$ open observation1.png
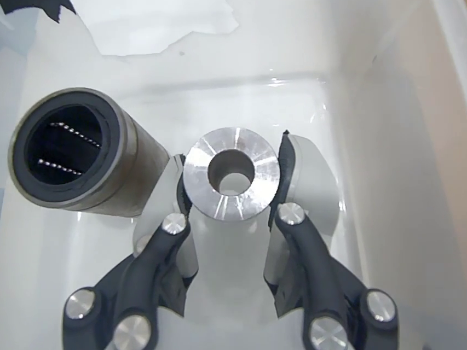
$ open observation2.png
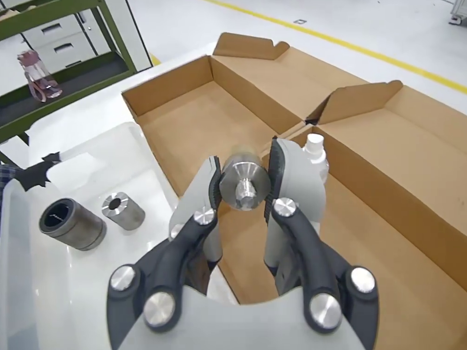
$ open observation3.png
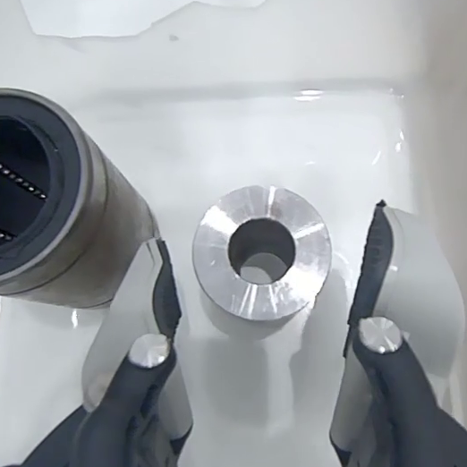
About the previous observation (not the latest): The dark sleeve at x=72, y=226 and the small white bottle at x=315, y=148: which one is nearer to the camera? The small white bottle
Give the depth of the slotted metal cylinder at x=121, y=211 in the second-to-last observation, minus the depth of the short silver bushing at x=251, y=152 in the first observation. 7.4 in
